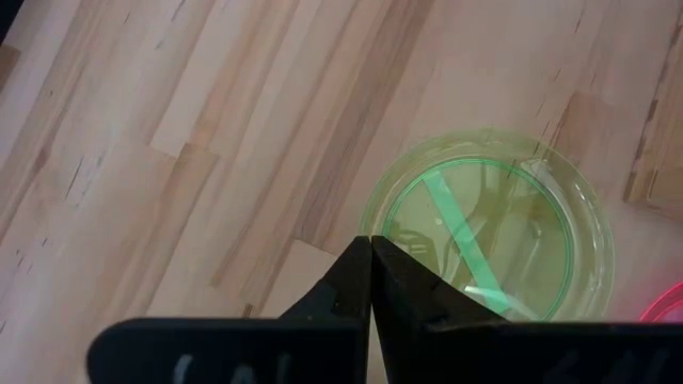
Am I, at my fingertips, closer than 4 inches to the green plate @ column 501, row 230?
No
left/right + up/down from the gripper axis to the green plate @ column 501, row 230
Right by 3.7 inches, down by 1.7 inches
